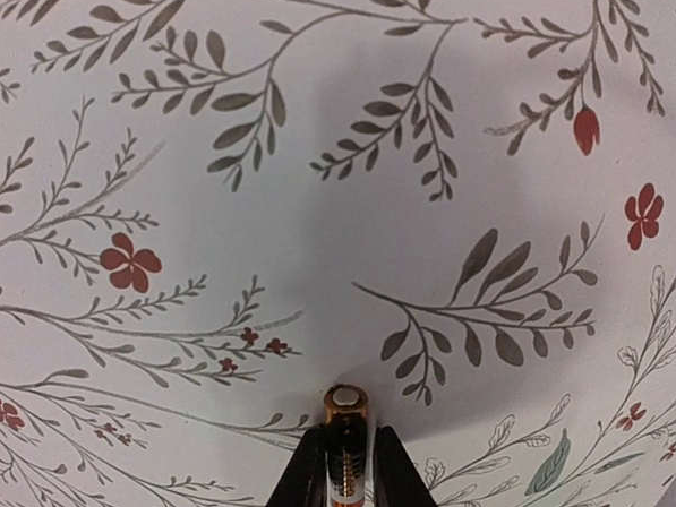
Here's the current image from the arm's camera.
- From the spot at (65, 134), how far is the spot at (249, 89)?
A) 4.8 inches
B) 2.9 inches
C) 8.1 inches
D) 1.7 inches
- D)
- What's the z-distance of the spot at (139, 350) from the camera?
A) 4.9 inches
B) 1.6 inches
C) 2.3 inches
D) 3.3 inches
- D)
- Which is nearer in depth, the spot at (519, 434) or the spot at (65, 134)?
A) the spot at (65, 134)
B) the spot at (519, 434)
- A)
- What's the distance from my viewpoint to the spot at (365, 218)?
A) 2.0 inches
B) 3.0 inches
- B)
- distance from camera to the spot at (541, 361)?
A) 2.0 inches
B) 3.6 inches
- B)
- How far is the spot at (249, 89) from me, looking through this camera?
A) 0.9 inches
B) 2.7 inches
C) 4.6 inches
D) 1.5 inches
- B)
- Camera distance of the spot at (490, 154)?
A) 2.0 inches
B) 2.9 inches
C) 4.2 inches
D) 1.4 inches
- B)
